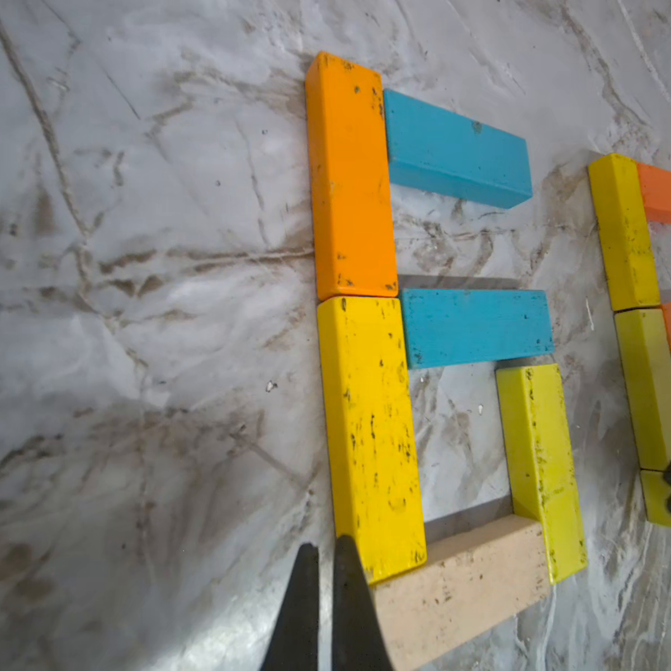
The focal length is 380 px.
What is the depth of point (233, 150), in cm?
13.5
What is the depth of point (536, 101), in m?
0.23
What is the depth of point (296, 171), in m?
0.15
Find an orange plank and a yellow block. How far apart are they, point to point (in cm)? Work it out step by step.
Orange plank: pixel (343, 87), depth ≈ 14.3 cm
Yellow block: pixel (362, 343), depth ≈ 13.2 cm
Gap in the image plane ≈ 9.1 cm
Depth gap = 14.3 - 13.2 = 1.1 cm
Straight-line distance = sqrt(gap in the image plane^2 + depth gap^2) = sqrt(9.1^2 + 1.1^2) = 9.2 cm
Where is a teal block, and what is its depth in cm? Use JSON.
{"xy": [455, 157], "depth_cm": 16.6}
